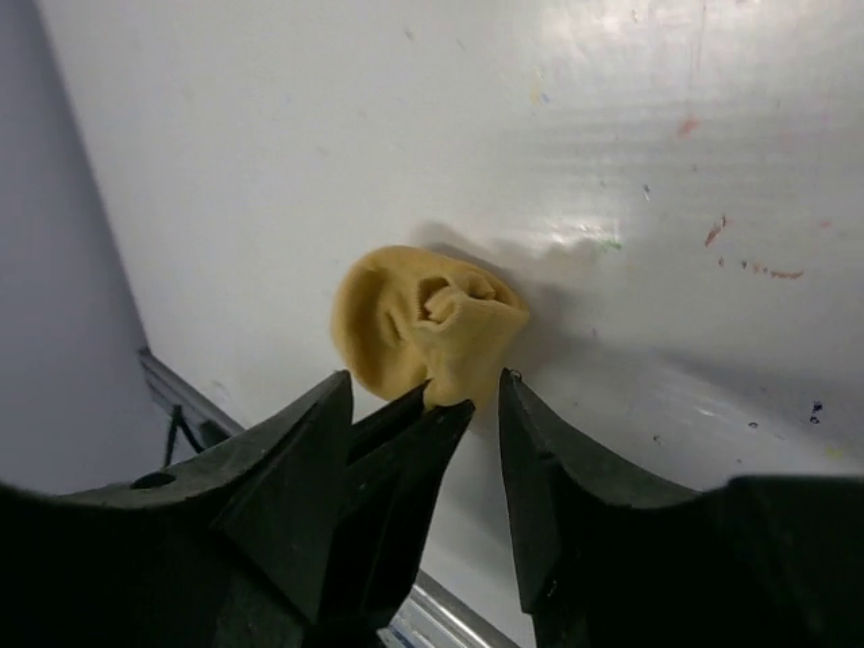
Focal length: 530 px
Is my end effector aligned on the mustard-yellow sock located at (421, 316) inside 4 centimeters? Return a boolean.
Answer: true
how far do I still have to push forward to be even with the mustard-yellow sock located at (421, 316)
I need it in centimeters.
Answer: 4.0
